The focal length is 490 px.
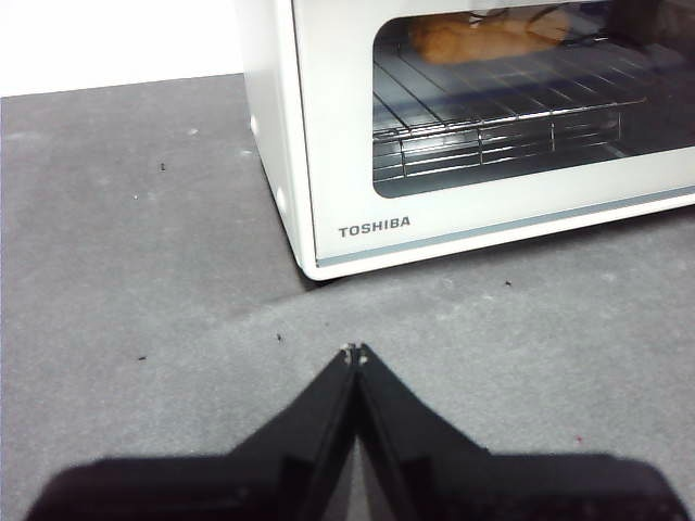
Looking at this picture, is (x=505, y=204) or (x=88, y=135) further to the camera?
(x=88, y=135)

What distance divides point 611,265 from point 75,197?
0.403 meters

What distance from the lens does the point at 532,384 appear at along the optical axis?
24.7 centimetres

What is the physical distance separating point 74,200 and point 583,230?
390mm

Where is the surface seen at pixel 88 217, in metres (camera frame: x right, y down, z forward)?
(-0.202, -0.033, 0.375)

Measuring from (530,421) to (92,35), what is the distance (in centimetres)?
63.9

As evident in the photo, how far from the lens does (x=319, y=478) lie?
7.6 cm

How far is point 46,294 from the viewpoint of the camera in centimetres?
30.5

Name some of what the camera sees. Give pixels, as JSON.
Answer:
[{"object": "wire rack", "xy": [489, 109]}]

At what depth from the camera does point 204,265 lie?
12.88 inches

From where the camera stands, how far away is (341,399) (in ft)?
0.319

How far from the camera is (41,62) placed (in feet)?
1.946

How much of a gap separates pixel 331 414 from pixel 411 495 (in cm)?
2.9

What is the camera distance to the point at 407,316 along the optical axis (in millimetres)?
287

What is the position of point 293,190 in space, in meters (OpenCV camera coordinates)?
(-0.031, -0.035, 0.246)

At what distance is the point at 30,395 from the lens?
245 mm

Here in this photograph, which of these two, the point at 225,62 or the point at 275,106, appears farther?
the point at 225,62

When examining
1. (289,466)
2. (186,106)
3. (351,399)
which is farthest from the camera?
(186,106)
